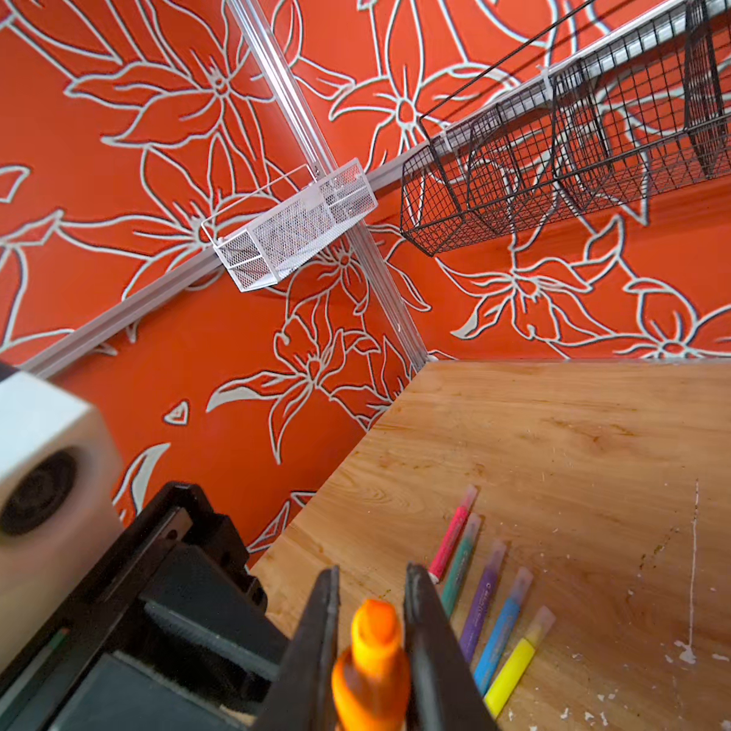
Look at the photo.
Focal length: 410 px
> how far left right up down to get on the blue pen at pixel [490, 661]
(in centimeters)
right: 11.4 cm / down: 32.9 cm
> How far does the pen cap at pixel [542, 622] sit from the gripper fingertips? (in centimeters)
39.1 cm
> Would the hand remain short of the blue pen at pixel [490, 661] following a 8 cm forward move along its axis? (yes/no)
yes
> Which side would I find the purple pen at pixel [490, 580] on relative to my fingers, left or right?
right
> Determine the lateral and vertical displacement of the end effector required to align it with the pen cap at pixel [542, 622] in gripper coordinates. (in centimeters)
right: 16.6 cm / down: 30.5 cm
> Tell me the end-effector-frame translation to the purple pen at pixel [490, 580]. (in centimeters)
right: 13.3 cm / down: 32.6 cm / forward: 23.5 cm
